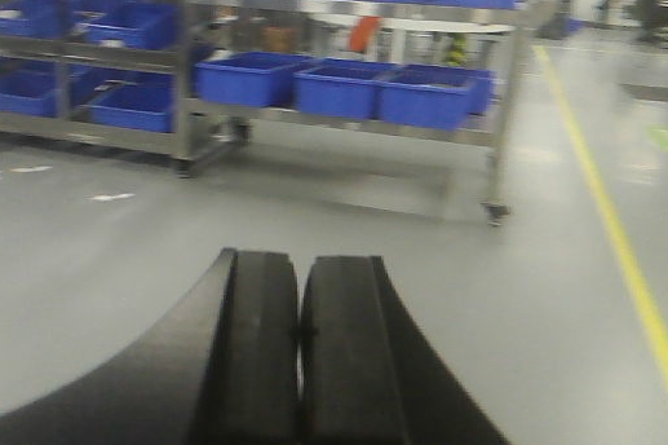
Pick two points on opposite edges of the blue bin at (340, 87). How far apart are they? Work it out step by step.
Actual size: about 36.5 cm
Endpoints: (295, 84), (376, 91)
Apparent size = sqrt((376 - 295)^2 + (91 - 84)^2) = 81 px
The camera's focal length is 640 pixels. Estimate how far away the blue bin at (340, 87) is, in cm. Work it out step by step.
Distance from the camera = focal length * actual size / apparent size = 640 * 36.5 / 81 = 288.4 cm
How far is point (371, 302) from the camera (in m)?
0.095
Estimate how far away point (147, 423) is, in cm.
6.5
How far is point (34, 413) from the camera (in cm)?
6.9
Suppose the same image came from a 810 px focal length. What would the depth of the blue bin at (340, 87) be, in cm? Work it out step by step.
Distance from the camera = focal length * actual size / apparent size = 810 * 36.5 / 81 = 365.0 cm
